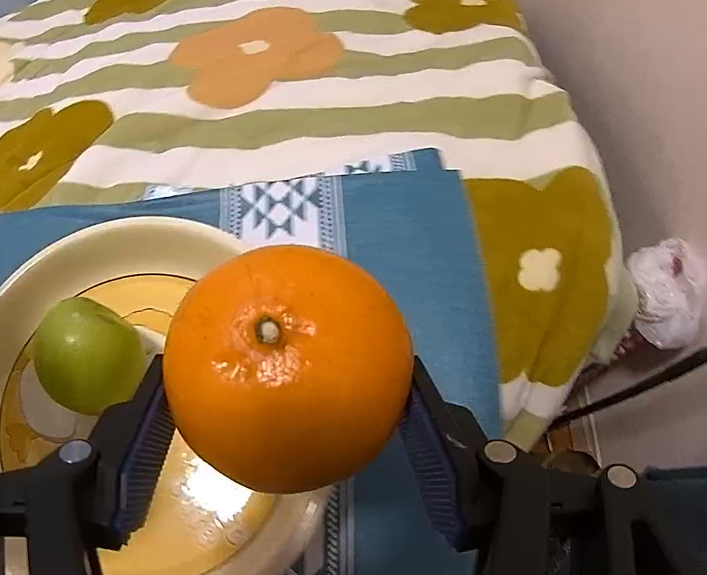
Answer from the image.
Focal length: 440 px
How far does the camera sit from point (587, 162)?
a: 12.7 inches b: 18.5 inches

b

What's the z-distance of point (110, 249) from the camera?
a: 12.3 inches b: 8.1 inches

b

From this vantage point, how far off is point (466, 288)?
a: 15.1 inches b: 46.3 inches c: 26.4 inches d: 8.6 inches

d

Where along the depth axis is point (8, 184), counting from the camera?
a: 19.9 inches b: 10.4 inches

a

What's the depth to point (382, 398)?
a: 9.3 inches b: 5.8 inches c: 2.2 inches d: 3.6 inches

d

Estimate the distance from the camera to point (153, 115).
a: 4.7 inches b: 10.1 inches c: 47.2 inches d: 21.8 inches

d

How far is point (437, 167) from me, looking through this camera?
a: 10.4 inches b: 3.6 inches c: 6.1 inches

a

